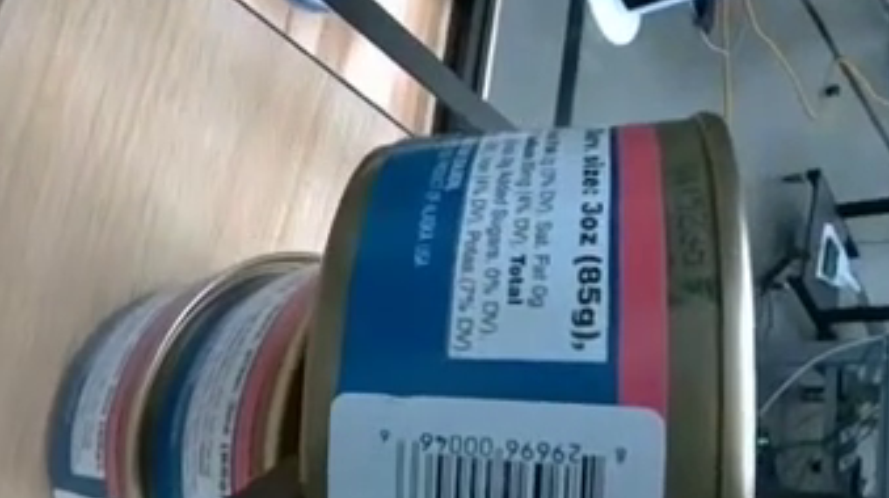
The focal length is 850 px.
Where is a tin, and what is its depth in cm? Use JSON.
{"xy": [510, 433], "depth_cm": 8.0}
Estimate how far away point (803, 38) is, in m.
3.452
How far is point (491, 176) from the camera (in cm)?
9.2
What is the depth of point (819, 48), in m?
3.558
